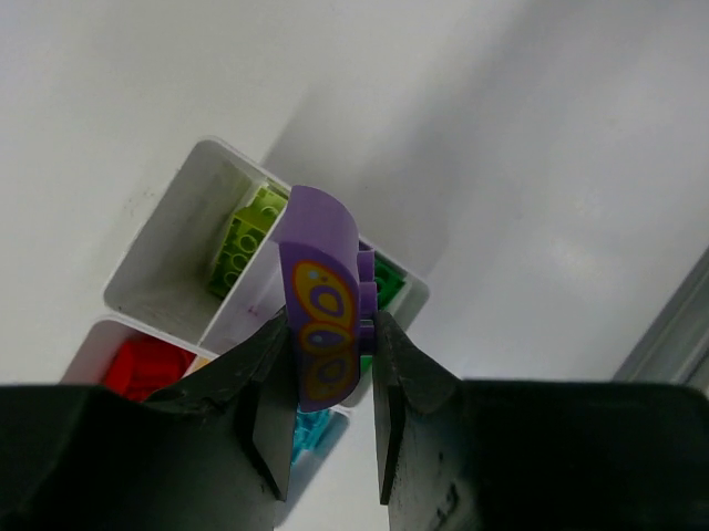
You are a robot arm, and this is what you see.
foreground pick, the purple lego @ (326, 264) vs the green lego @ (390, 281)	purple lego
